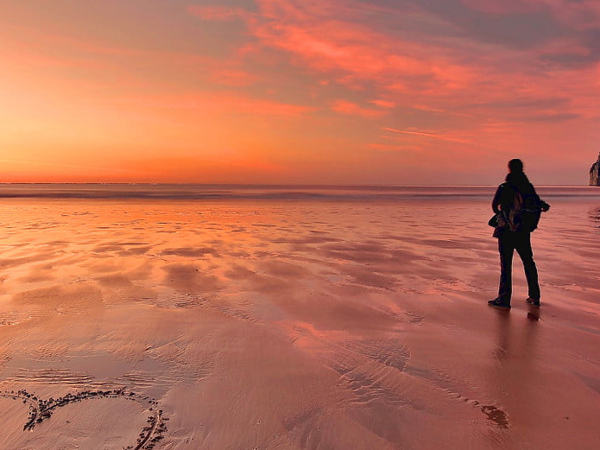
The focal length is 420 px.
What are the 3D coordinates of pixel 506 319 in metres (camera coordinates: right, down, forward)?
(2.94, 1.41, 7.11)

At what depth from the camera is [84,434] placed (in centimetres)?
315

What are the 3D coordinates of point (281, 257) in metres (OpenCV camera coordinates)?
(-0.64, 0.87, 11.22)

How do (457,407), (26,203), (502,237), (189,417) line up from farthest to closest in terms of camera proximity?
1. (26,203)
2. (502,237)
3. (457,407)
4. (189,417)

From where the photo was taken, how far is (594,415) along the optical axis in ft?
14.3

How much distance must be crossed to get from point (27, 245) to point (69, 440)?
10.4m

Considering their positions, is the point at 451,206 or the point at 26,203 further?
the point at 451,206

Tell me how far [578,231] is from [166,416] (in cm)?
2022

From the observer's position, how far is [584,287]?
31.0 feet

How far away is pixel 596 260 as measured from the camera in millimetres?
12557

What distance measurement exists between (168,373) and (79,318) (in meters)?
2.32

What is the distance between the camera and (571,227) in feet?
69.3

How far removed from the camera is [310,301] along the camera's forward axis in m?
7.40

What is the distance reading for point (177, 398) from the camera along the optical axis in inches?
152

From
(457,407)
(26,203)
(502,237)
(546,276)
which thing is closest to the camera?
(457,407)

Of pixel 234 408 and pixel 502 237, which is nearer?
pixel 234 408

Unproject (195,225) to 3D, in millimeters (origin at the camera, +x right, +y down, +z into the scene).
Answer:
(-4923, 26, 18598)

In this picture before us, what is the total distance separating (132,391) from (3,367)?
5.22ft

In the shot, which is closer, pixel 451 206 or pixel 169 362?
pixel 169 362

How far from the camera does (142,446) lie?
3.10 metres

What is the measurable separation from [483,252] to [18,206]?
27543 millimetres

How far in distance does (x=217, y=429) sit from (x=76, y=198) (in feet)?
139

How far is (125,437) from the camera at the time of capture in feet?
10.5
